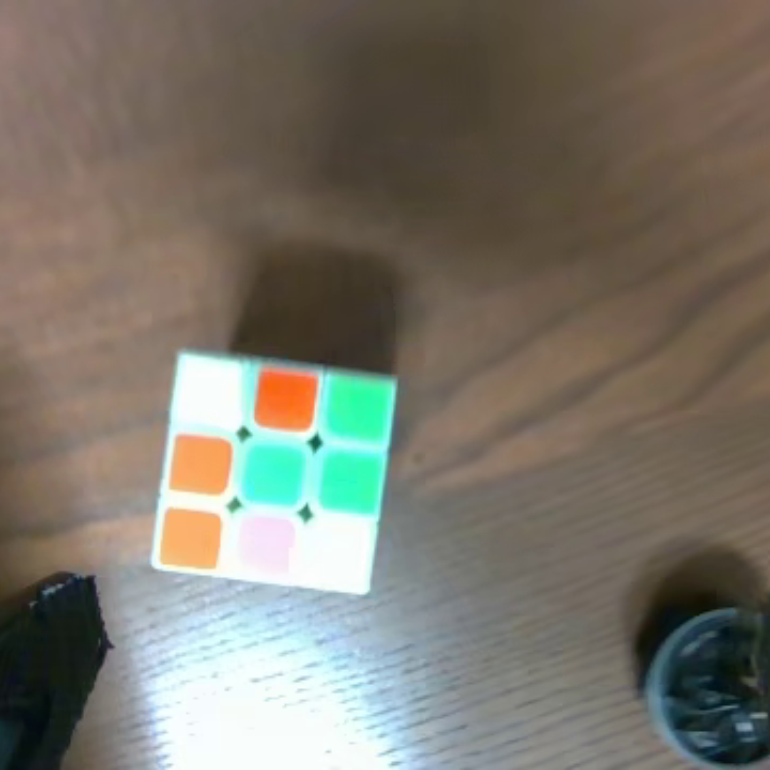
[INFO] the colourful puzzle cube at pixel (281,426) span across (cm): 5.5
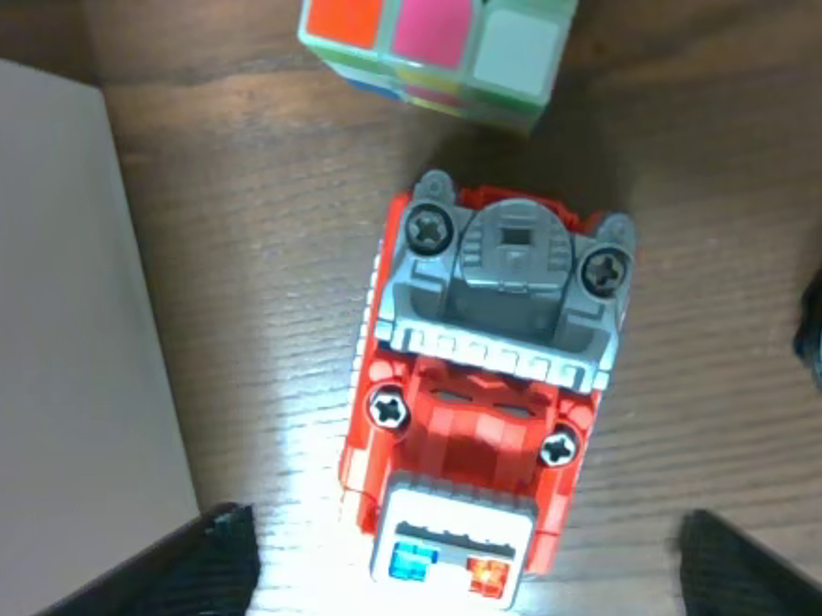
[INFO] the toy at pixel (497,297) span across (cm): 5.6
